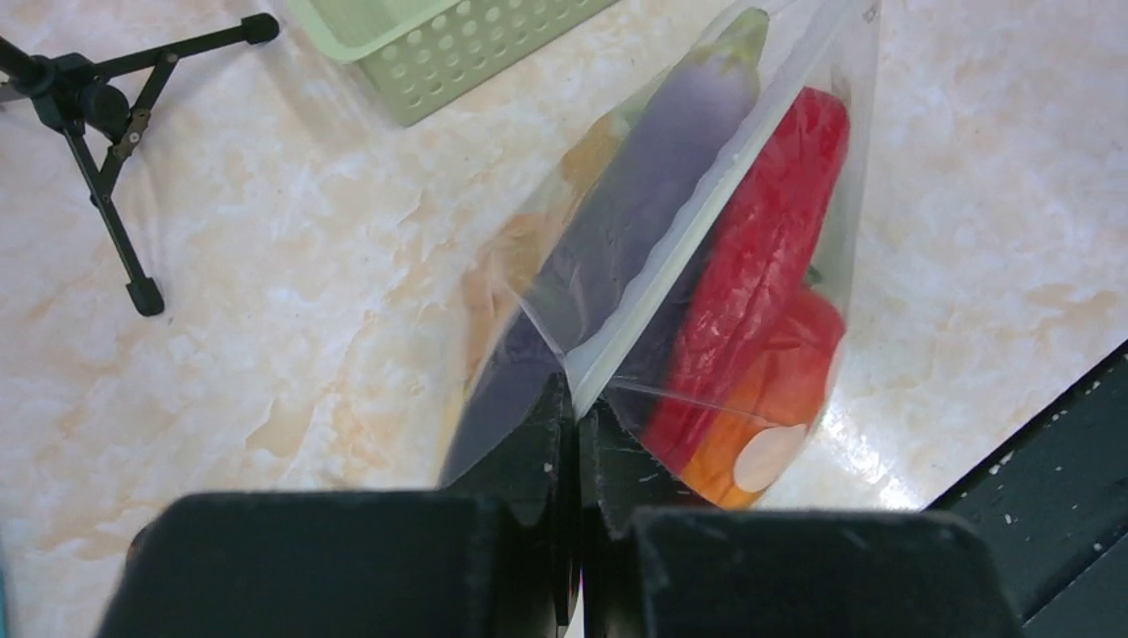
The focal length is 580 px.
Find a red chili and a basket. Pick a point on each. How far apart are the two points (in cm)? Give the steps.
Red chili: pixel (769, 225), depth: about 16.1 cm
Basket: pixel (428, 47), depth: about 30.1 cm
Offset in the image plane: about 17.6 cm
Depth offset = 30.1 - 16.1 = 14.0 cm
Total distance = sqrt(offset in the image plane^2 + depth offset^2) = sqrt(17.6^2 + 14.0^2) = 22.5 cm
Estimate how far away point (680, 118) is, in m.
0.171
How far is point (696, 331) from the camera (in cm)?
15.6
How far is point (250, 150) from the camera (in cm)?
35.6
